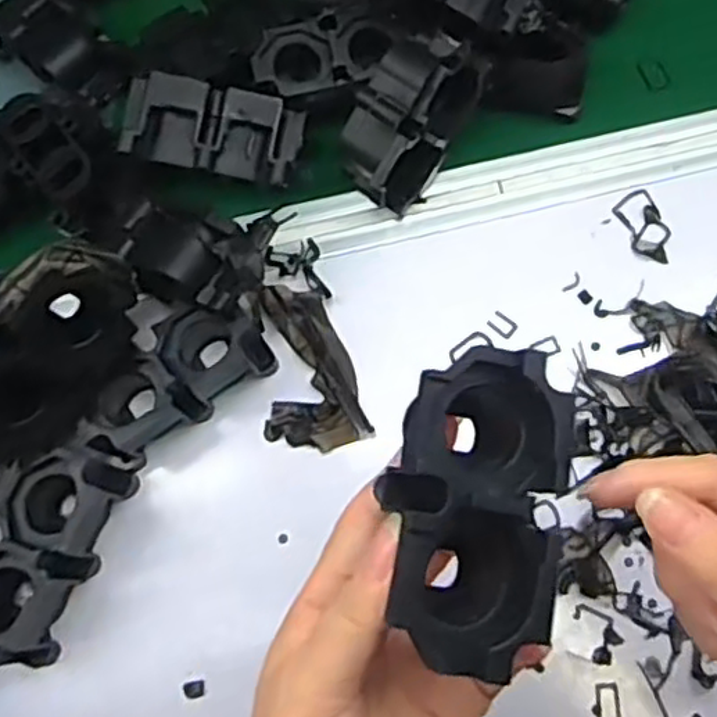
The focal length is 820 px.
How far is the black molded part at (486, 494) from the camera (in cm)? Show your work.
Opposite edges: (488, 344), (447, 675)
Real size ≈ 10.9 cm
Size in pixels = √((488 − 447)² + (675 − 344)²) = 334 px
Distance = focal length × real size / size in pixels = 820 × 10.9 / 334 = 26.8 cm
